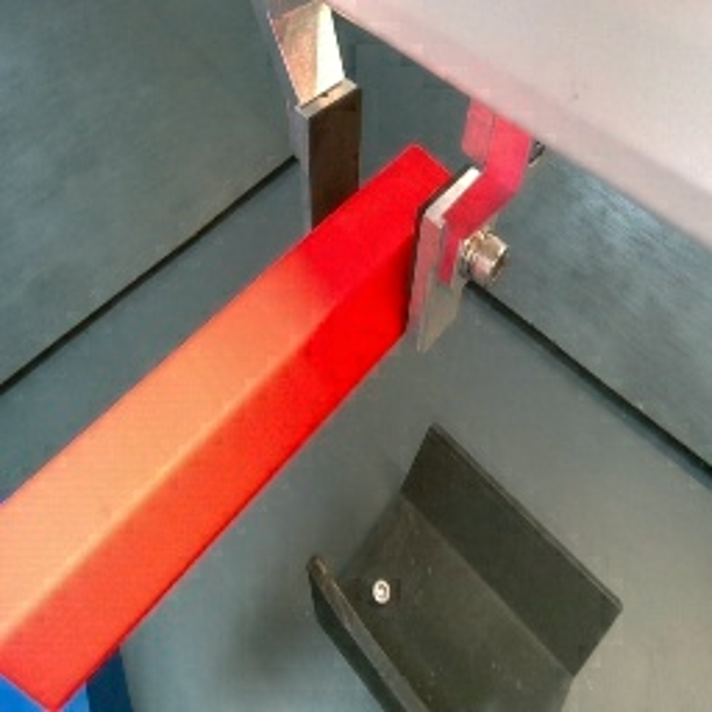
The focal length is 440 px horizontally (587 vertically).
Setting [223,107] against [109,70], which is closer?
[109,70]

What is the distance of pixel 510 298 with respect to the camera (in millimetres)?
344

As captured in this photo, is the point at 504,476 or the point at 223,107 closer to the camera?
the point at 504,476

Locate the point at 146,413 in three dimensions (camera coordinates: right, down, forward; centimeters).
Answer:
(-5.1, 1.0, 10.9)

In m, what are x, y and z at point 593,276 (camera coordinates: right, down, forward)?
(0.180, -0.045, 0.316)

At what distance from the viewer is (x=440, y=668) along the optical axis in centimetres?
23.1

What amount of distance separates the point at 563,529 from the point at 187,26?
418mm

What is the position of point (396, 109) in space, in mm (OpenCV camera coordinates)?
(44, -168, 390)

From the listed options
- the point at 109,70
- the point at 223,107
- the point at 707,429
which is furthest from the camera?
the point at 223,107

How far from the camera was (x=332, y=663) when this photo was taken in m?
0.24

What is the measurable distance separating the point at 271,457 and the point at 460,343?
244 millimetres

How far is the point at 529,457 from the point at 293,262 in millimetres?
230

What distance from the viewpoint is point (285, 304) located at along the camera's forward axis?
123 mm

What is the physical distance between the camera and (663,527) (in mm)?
274

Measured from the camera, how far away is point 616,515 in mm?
278

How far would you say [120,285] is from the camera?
353mm

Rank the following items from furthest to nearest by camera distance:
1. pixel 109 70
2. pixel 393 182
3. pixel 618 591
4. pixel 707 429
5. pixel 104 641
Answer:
pixel 109 70, pixel 707 429, pixel 618 591, pixel 393 182, pixel 104 641

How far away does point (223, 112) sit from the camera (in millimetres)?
395

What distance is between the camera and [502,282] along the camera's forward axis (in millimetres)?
347

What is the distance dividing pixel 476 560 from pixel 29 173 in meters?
0.37

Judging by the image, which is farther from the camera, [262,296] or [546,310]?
[546,310]

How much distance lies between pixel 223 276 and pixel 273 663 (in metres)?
0.23

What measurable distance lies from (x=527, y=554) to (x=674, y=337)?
163 mm
